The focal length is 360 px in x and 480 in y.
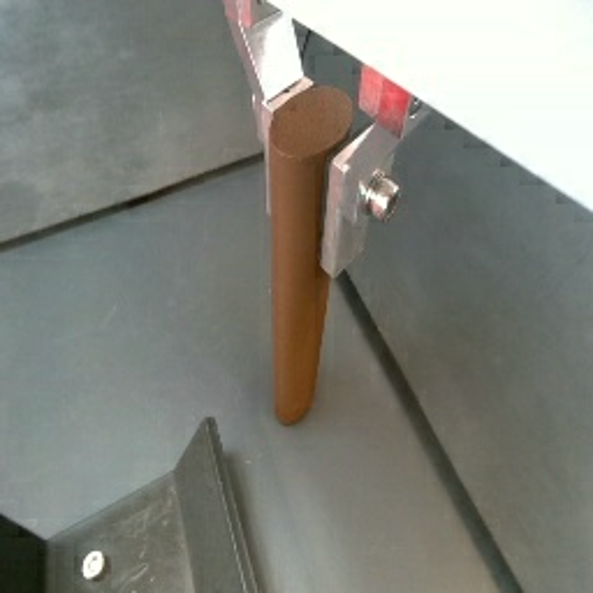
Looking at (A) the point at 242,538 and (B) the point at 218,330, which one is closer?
(A) the point at 242,538

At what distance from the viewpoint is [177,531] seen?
0.196m

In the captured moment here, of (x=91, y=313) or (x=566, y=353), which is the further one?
(x=91, y=313)

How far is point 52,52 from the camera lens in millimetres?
306

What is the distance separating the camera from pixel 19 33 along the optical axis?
300 millimetres

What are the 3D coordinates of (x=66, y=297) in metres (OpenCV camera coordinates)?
(-0.179, -0.001, 0.288)

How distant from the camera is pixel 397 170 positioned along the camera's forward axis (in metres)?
0.264

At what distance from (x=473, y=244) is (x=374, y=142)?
0.142 metres

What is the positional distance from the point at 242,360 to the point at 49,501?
0.130 meters

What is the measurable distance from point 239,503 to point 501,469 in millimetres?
143

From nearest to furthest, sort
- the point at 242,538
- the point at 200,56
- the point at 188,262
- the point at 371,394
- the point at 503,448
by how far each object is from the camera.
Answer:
the point at 242,538
the point at 503,448
the point at 371,394
the point at 188,262
the point at 200,56

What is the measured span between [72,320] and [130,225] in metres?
0.083

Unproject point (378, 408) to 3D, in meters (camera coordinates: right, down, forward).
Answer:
(0.058, 0.054, 0.235)

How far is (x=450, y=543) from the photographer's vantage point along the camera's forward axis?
0.196m

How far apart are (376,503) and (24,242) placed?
332 millimetres

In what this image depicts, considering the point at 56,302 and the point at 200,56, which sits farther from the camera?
the point at 200,56

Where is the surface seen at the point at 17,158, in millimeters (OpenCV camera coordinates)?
(-233, -90, 307)

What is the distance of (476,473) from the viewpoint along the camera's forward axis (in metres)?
0.196

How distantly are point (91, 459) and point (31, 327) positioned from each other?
0.353ft

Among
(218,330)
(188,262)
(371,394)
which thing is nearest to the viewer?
(371,394)

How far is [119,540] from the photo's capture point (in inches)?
7.65

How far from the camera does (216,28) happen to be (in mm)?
338

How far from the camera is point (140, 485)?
0.707ft
